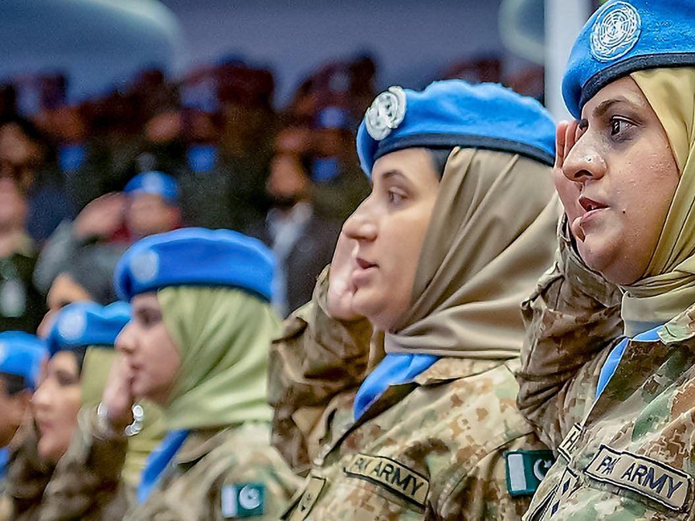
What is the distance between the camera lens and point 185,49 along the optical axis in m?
10.6

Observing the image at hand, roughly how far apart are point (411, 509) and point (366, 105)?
5.49m

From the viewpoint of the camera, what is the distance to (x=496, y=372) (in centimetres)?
410

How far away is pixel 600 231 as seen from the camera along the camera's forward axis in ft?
10.1

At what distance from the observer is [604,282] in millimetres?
3387

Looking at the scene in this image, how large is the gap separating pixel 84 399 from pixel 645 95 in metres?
4.51

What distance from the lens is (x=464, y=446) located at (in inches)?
151

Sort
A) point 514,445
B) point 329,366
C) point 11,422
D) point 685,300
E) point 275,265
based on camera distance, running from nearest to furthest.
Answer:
point 685,300 < point 514,445 < point 329,366 < point 275,265 < point 11,422

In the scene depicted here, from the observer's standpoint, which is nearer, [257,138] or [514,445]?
[514,445]

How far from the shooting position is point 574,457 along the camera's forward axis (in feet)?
9.78

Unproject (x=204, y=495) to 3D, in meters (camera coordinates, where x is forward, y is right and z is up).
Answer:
(5.32, -0.29, -0.47)

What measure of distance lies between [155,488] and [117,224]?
168 inches

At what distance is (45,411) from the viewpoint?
7267mm

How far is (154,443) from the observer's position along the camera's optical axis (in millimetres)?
6712

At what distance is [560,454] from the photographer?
320cm

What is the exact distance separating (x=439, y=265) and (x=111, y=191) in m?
6.11

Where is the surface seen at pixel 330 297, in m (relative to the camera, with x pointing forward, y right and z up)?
(4.56, -0.03, -0.06)

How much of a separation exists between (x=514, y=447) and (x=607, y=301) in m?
0.44

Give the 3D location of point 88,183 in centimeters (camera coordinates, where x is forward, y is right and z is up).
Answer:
(1058, -103, 31)

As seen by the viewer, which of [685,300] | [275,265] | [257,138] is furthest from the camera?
[257,138]

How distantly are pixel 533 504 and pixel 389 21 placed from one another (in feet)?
21.0

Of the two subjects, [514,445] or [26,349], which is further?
[26,349]

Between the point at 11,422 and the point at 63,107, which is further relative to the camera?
the point at 63,107
